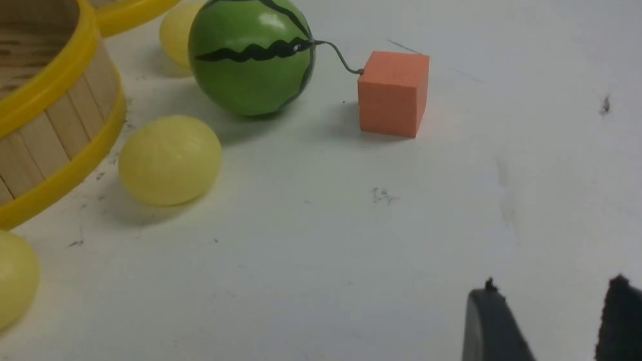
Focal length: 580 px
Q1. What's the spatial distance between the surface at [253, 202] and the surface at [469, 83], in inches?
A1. Approx. 6.7 inches.

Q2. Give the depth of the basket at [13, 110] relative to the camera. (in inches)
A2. Approx. 12.0 inches.

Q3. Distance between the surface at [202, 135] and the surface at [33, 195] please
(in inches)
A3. Approx. 4.1 inches.

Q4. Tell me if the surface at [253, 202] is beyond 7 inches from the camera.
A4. Yes.

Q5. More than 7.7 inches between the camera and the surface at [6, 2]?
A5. Yes.

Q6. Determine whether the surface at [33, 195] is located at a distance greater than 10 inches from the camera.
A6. Yes.

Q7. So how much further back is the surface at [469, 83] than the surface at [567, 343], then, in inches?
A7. Approx. 5.4 inches.

